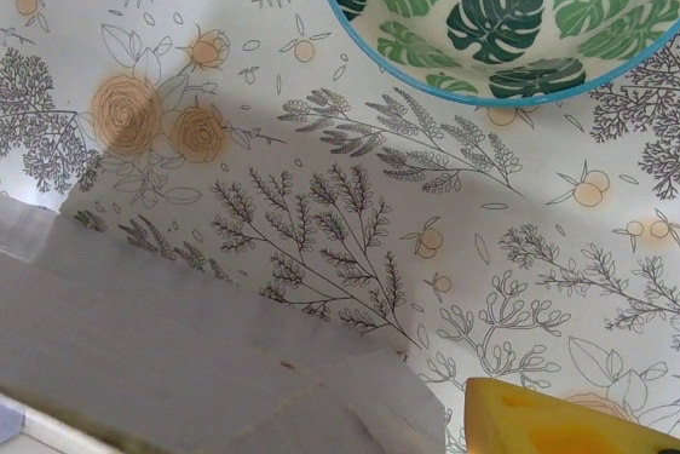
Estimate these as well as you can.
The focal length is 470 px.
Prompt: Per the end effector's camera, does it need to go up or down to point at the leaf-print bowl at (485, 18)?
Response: up

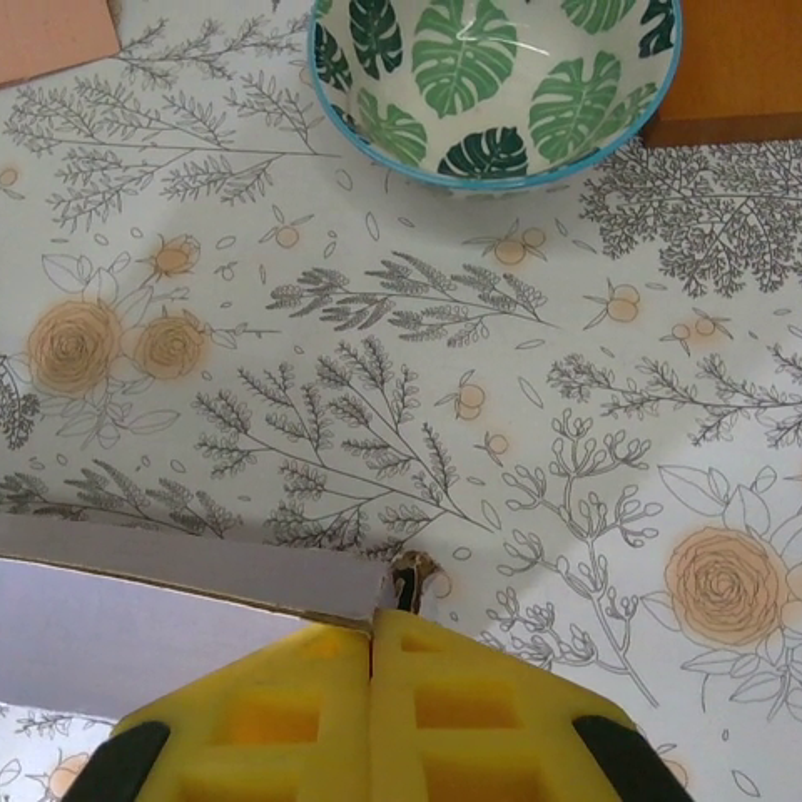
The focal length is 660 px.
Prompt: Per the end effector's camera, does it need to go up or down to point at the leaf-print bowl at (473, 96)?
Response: up

